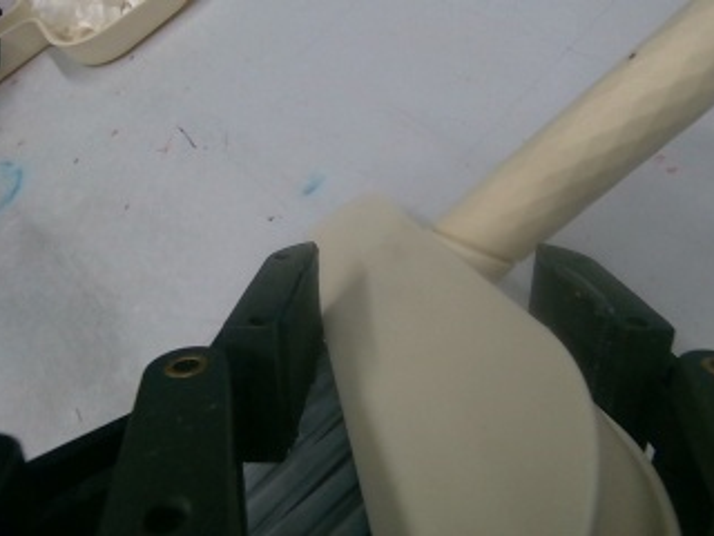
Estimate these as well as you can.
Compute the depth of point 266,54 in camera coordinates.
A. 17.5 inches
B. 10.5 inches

B. 10.5 inches

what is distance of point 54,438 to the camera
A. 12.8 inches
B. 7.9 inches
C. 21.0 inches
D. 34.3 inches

B. 7.9 inches

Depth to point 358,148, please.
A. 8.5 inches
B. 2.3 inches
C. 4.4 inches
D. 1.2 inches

A. 8.5 inches

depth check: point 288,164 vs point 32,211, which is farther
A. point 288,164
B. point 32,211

B. point 32,211

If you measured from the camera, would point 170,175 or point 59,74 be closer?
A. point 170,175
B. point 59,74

A. point 170,175

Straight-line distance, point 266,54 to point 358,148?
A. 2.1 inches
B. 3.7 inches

B. 3.7 inches

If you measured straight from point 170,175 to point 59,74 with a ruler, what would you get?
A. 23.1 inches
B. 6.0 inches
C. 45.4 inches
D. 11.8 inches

B. 6.0 inches

